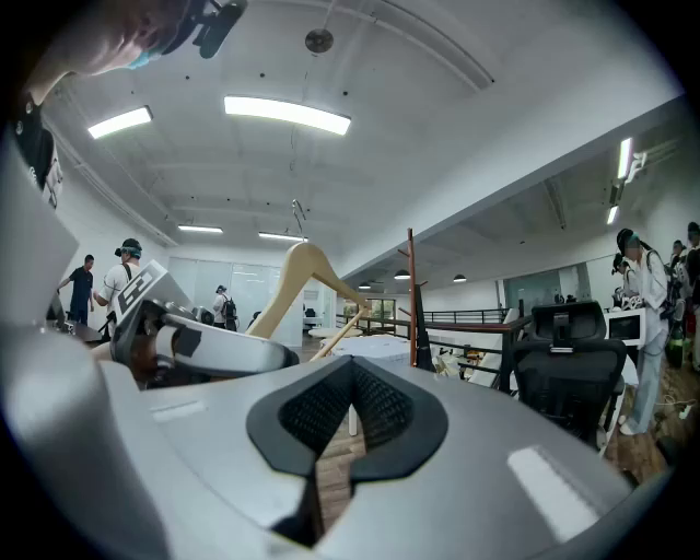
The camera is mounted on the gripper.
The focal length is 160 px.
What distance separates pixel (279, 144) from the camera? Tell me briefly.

Roughly 2.24 m from the viewpoint.

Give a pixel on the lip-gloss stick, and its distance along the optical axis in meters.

The camera can't see the lip-gloss stick from here.

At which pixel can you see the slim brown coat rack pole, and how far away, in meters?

(412, 295), 0.99 m

